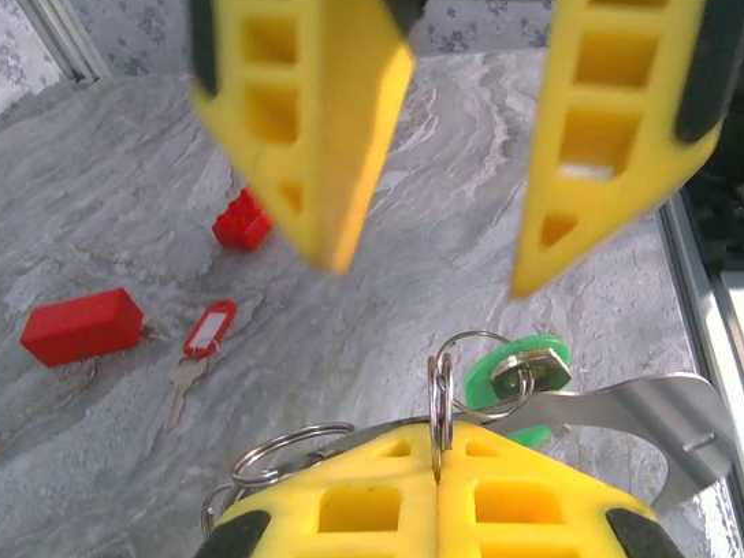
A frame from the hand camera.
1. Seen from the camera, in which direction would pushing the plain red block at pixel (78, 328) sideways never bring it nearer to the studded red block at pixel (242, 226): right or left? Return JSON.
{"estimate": "left"}
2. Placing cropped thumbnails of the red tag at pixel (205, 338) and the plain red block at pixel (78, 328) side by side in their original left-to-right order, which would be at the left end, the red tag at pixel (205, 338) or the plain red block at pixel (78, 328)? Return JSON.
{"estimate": "the plain red block"}
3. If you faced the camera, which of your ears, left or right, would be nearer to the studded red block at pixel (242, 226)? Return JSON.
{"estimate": "right"}
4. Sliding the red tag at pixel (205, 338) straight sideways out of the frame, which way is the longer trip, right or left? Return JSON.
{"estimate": "right"}
